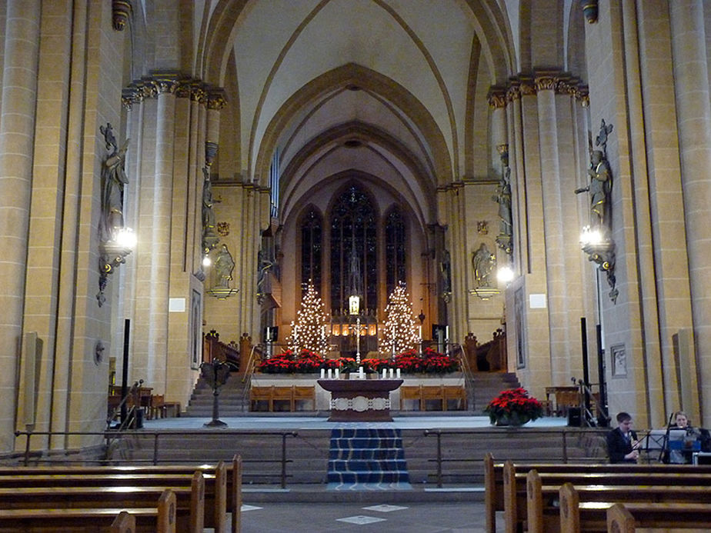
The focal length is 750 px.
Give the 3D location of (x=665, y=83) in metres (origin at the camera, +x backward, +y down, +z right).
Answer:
(-10.81, -2.62, 4.44)

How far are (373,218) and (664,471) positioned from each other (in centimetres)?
3959

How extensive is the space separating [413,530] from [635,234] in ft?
18.7

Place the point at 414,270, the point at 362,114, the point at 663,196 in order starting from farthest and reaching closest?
1. the point at 414,270
2. the point at 362,114
3. the point at 663,196

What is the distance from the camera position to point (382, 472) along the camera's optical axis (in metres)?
11.1

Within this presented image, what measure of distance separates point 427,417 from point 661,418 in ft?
27.7

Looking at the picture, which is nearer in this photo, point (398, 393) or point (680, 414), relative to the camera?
point (680, 414)

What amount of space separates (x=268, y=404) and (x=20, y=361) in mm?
10555

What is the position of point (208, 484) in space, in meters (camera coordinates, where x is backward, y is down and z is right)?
(-6.03, 1.74, -1.18)

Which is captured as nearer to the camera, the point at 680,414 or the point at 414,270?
the point at 680,414

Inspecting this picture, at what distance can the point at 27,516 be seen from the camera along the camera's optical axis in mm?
3777

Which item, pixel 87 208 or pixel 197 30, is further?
pixel 197 30

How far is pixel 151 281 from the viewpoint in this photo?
1777cm

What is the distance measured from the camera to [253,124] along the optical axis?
89.6ft

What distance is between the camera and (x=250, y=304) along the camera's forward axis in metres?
27.2

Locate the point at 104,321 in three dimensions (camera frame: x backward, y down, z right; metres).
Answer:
(-11.56, 0.85, -3.85)

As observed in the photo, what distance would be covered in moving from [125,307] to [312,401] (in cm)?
550

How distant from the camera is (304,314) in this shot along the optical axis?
40188 millimetres

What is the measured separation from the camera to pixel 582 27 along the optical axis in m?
17.6

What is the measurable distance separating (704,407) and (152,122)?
1381 cm

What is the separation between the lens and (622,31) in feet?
37.1

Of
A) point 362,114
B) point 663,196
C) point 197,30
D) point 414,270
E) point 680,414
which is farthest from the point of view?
point 414,270

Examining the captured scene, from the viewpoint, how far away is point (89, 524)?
380cm
